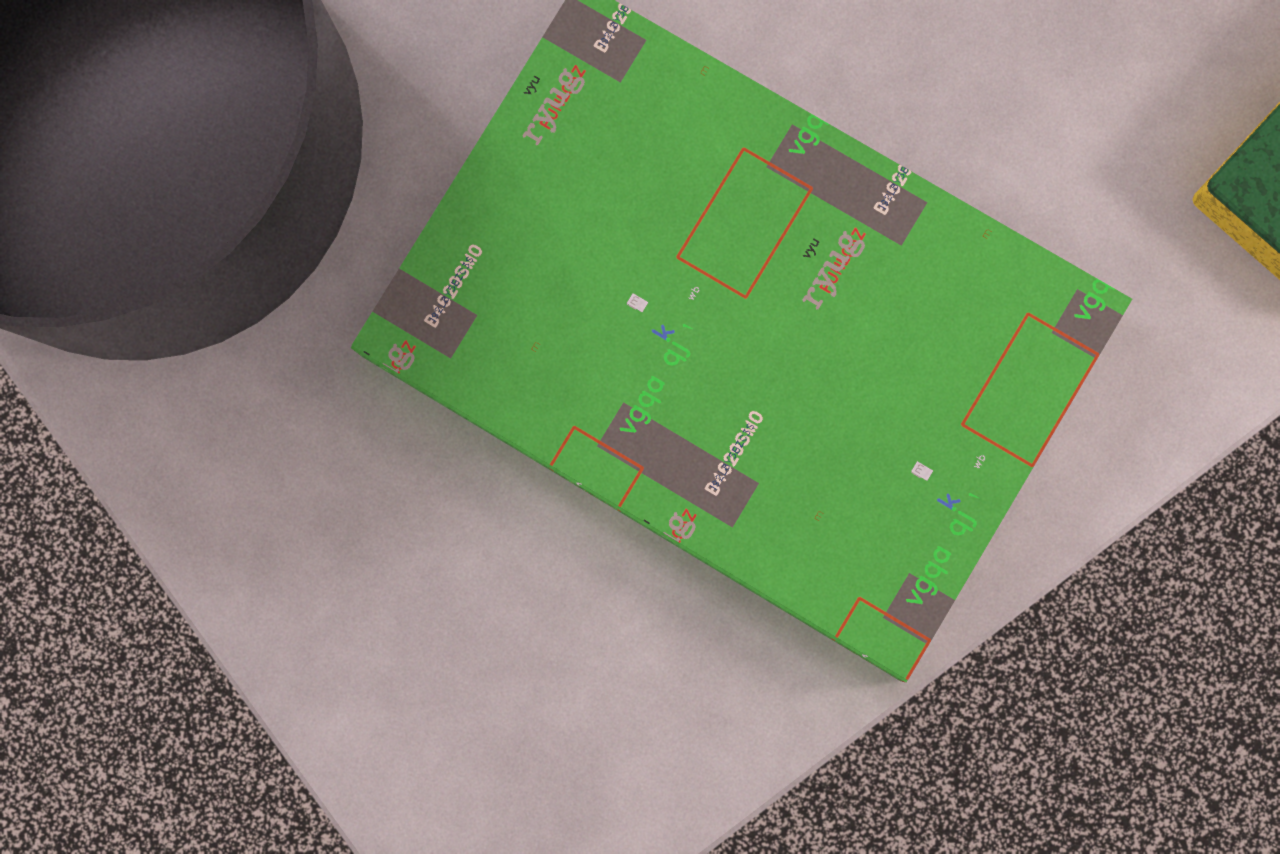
Need depth of point (144, 221) from the camera. No need to be exact. Say it as you would aloud. Answer: Seven hundred twenty-six millimetres
How far does the camera sit from the book near (742, 329)? No need to be exact. Say it as you would aloud. Answer: Six hundred ninety-three millimetres
From the camera's point of view, which is nearer: point (812, 782) or point (307, 501)? Answer: Point (307, 501)
How far is it from the book near (742, 329) over to point (812, 782)? No need to be exact. Say it as you would aloud. Answer: Seven hundred ninety-four millimetres
Need the closer of point (814, 291) and point (79, 698) to the camera. Answer: Point (814, 291)
